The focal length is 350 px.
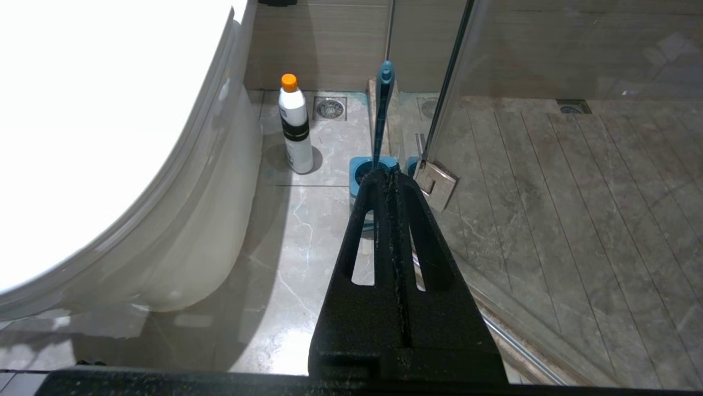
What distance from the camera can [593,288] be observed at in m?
0.498

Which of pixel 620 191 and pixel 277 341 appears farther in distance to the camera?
pixel 277 341

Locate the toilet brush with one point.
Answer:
(383, 110)

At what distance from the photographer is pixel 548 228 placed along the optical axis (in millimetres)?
475

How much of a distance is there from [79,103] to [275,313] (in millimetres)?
510

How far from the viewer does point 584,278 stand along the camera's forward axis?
1.626ft

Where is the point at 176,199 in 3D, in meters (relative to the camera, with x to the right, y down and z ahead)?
(-0.224, 0.001, 0.443)

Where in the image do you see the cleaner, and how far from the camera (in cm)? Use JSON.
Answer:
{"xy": [295, 127], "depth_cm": 79.9}

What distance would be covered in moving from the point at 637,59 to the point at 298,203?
72.5 centimetres

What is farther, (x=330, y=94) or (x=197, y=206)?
(x=330, y=94)

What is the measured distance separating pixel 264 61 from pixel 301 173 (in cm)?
36.2

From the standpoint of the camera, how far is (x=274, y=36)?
0.967m

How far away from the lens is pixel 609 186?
1.250ft

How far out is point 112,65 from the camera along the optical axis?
1.663 ft

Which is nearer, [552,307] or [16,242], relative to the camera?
[16,242]

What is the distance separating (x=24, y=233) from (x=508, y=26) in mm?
524

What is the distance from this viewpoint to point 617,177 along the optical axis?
0.369 metres

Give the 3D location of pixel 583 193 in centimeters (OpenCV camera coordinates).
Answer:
(26.4, -0.6, 40.7)

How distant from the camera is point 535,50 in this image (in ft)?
1.117
